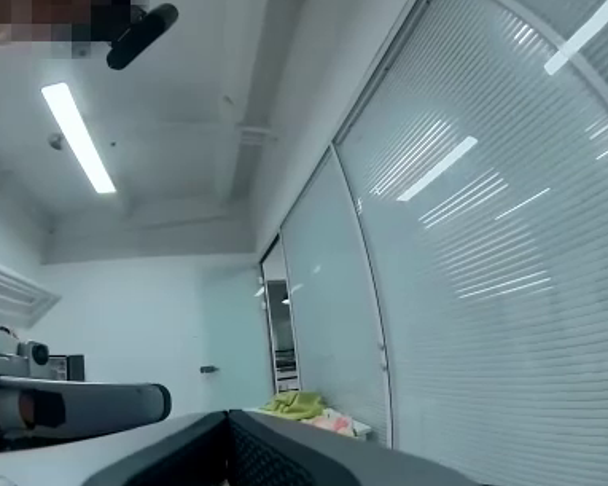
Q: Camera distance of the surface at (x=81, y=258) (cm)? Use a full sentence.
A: The z-distance from the camera to the surface at (x=81, y=258) is 238.3 centimeters.
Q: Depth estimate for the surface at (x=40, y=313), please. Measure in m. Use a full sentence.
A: From the viewpoint of this photo, the surface at (x=40, y=313) is 1.819 meters away.
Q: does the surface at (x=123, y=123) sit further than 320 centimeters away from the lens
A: no
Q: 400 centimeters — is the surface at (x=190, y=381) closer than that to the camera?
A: yes
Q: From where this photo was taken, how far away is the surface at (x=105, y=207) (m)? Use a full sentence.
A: The surface at (x=105, y=207) sits 2.820 meters from the camera.
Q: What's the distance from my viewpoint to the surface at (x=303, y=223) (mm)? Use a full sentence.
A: The range from the camera to the surface at (x=303, y=223) is 2024 millimeters.
